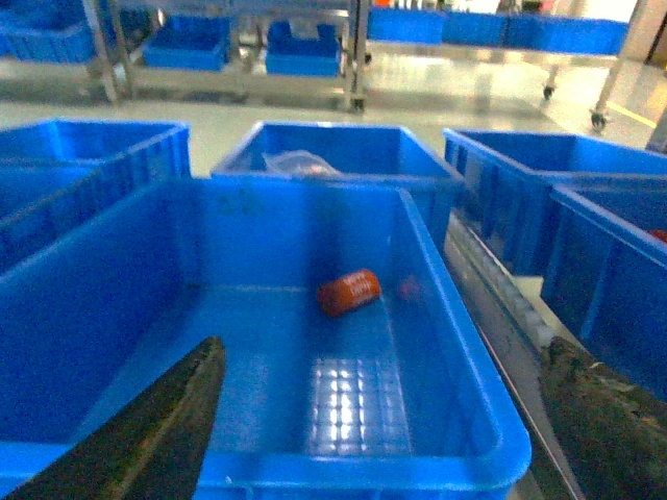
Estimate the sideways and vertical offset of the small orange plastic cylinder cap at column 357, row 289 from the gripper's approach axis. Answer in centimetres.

Right: 0.9 cm and down: 23.7 cm.

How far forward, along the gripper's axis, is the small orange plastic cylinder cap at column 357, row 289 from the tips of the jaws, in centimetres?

37.7 cm.

